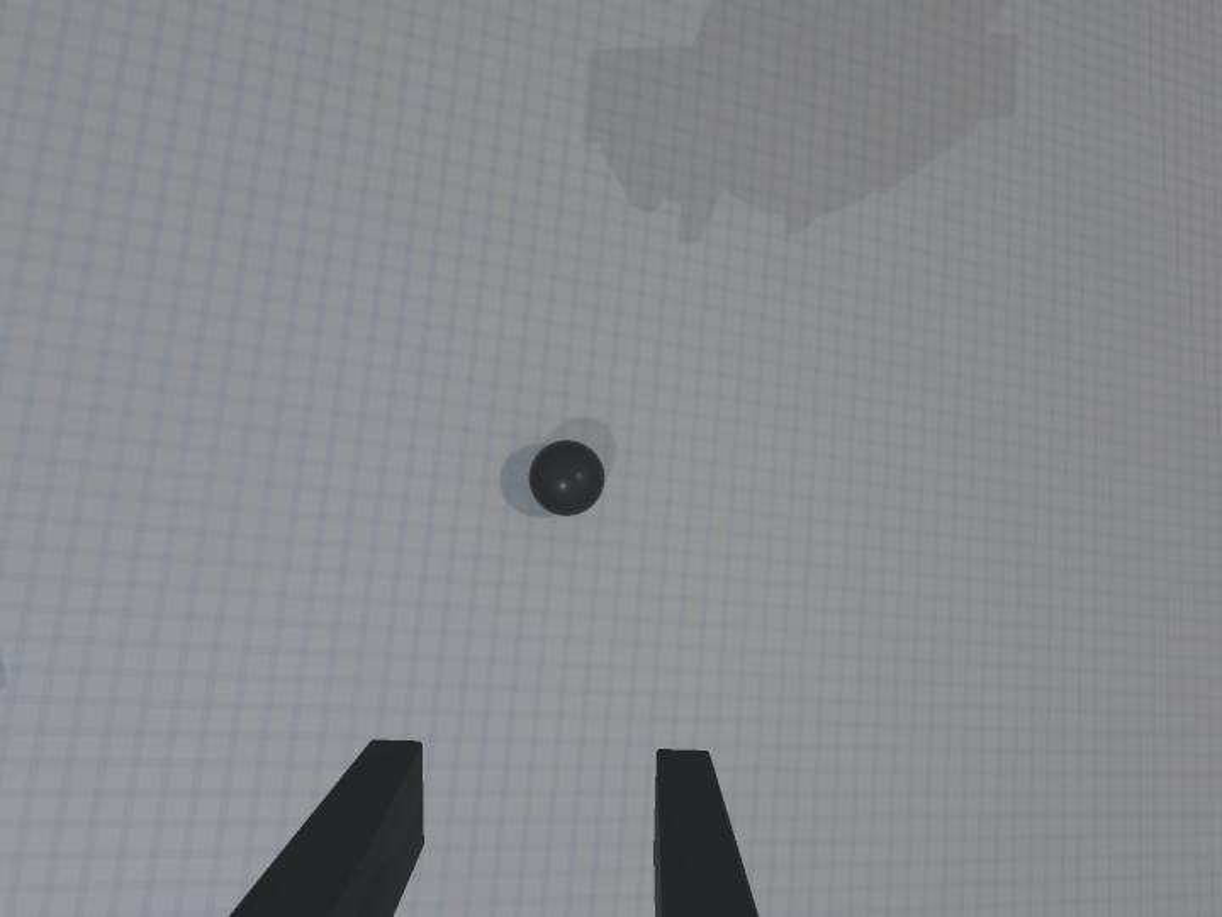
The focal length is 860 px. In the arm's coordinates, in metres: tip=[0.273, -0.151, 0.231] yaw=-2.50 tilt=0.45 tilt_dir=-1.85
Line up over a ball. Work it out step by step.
Ball: at (566, 478)
Where the gripper would land: (381, 628)
Error right in the image: about 0.058 m
Error up in the image: about 0.055 m
Image right, in the arm's axes = (cos(yaw), sin(yaw)) = (cos(-2.50), sin(-2.50)) = (-0.801, -0.598)
Image up, in the arm's axes = (-sin(yaw), cos(yaw)) = (0.598, -0.801)
Move = error right * image right + error up * image up = 0.058 * (-0.801, -0.598) + 0.055 * (0.598, -0.801) = (-0.014, -0.079) m
New position = tip + move = (0.273, -0.151) + (-0.014, -0.079) = (0.259, -0.230) m
Length of the move = sqrt((-0.014)^2 + (-0.079)^2) = 0.080 m
Lined up before the move (within 0.02 m)? 0.080 >= 0.02, so no
